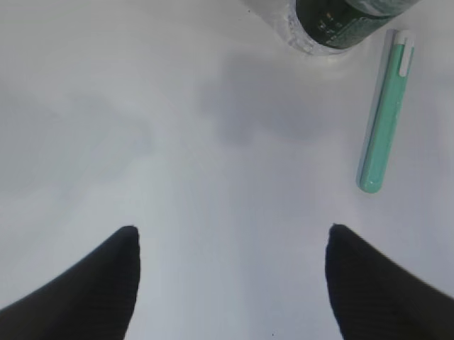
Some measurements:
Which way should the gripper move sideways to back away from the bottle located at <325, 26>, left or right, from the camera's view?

Left.

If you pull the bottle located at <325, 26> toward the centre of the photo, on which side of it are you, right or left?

Left.

